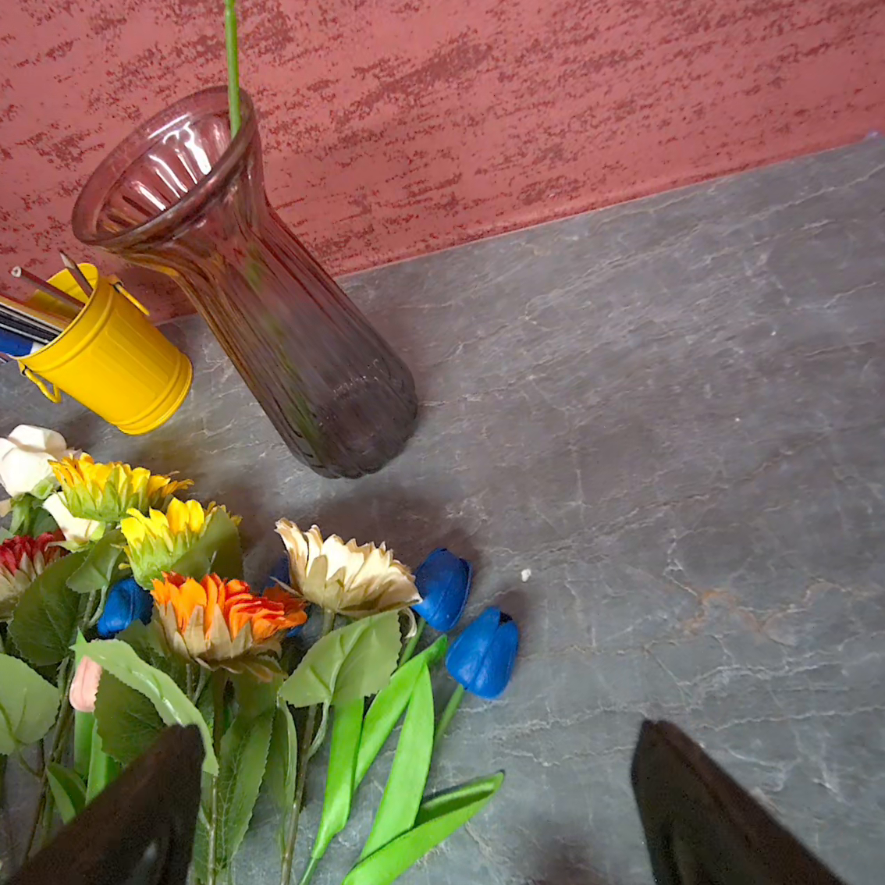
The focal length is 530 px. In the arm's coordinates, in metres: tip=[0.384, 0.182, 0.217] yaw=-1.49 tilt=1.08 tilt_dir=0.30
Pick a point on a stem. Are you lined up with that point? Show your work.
Stem: pixel (235, 102)
Spot straight below the gripper: (569, 797)
Offset right in the picture ≈ -0.072 m
Offset up in the picture ≈ 0.230 m
Picture right, in the arm's axes = (cos(yaw), sin(yaw)) = (cos(-1.49), sin(-1.49)) = (0.081, -0.997)
Picture up, in the arm's axes = (-sin(yaw), cos(yaw)) = (0.997, 0.081)
Move = offset right · picture right + offset up · picture up = -0.072 · (0.081, -0.997) + 0.230 · (0.997, 0.081) = (0.223, 0.090) m
New position = tip + move = (0.384, 0.182) + (0.223, 0.090) = (0.607, 0.272) m
Length of the move = √(0.223² + 0.090²) = 0.240 m
Lined up (within 0.02 m)? 0.240 ≥ 0.02, so no
